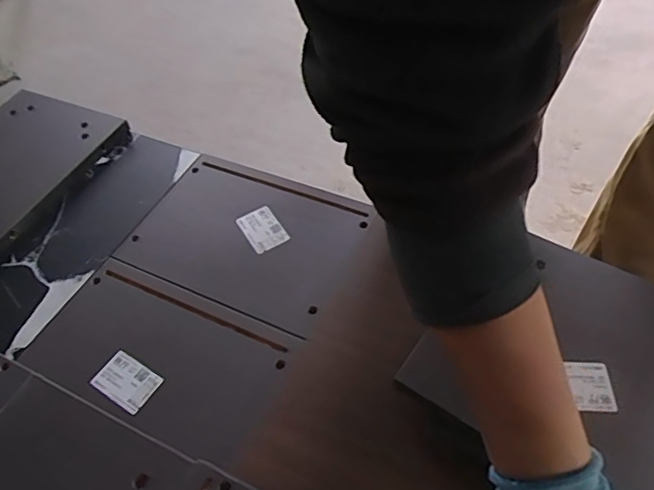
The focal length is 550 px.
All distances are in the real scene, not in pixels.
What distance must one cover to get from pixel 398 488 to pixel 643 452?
180 millimetres

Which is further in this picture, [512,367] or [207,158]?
[207,158]

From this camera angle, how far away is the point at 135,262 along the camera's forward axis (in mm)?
618

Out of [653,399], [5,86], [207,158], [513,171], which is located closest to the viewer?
[513,171]

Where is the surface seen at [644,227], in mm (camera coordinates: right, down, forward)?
(393, -21, 701)

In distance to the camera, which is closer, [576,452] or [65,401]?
[576,452]

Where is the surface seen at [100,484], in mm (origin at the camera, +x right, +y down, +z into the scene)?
(-184, 195, 436)

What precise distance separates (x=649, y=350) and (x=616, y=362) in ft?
0.100

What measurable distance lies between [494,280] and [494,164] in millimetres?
64

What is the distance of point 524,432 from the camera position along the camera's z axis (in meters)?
0.341

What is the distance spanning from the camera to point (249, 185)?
683mm

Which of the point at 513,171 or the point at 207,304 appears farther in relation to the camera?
the point at 207,304

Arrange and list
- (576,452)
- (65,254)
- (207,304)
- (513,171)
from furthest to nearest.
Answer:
(65,254), (207,304), (576,452), (513,171)

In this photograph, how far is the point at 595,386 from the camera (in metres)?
0.443

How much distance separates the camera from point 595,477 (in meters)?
0.330

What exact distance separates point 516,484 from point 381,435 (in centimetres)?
14.8

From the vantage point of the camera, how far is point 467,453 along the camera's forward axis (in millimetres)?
438

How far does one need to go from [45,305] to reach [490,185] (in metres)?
0.491

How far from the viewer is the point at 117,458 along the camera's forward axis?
44.6 cm

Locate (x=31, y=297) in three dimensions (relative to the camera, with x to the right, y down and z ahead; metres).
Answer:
(-0.322, 0.057, 0.582)

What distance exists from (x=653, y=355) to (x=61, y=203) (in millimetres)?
645

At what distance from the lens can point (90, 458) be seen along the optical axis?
44.7 cm

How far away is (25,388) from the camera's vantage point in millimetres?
487
